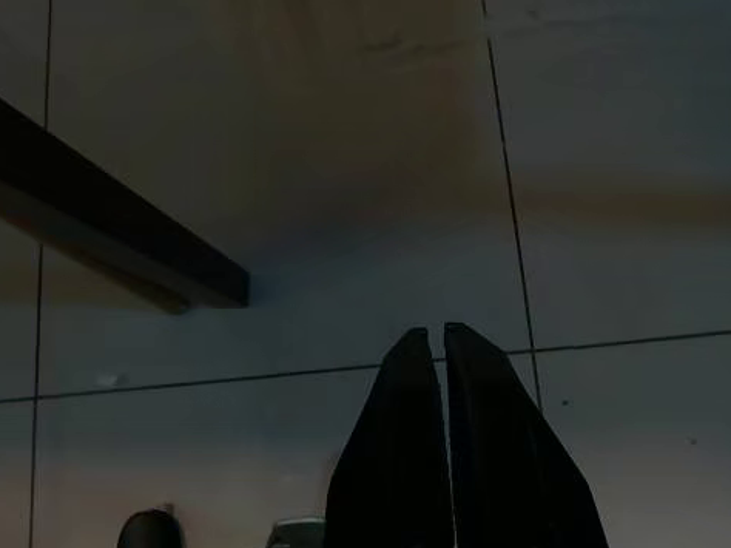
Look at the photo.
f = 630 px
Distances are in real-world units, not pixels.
Operator: For the log: distance between the point at (122, 218) and the point at (594, 300)?
Robot: ~0.486 meters
Operator: Compute the depth of the point at (535, 204) in camera coordinates.
Robot: ~0.711 meters
Operator: How far does the point at (389, 31) lie from the point of view of this shot?
Robot: ~0.794 meters
Operator: Estimate the real-world distance between the point at (299, 6) and the point at (469, 82).
Robot: ~0.255 meters
Operator: Depth reading at the point at (469, 82)?
Robot: ~0.761 meters
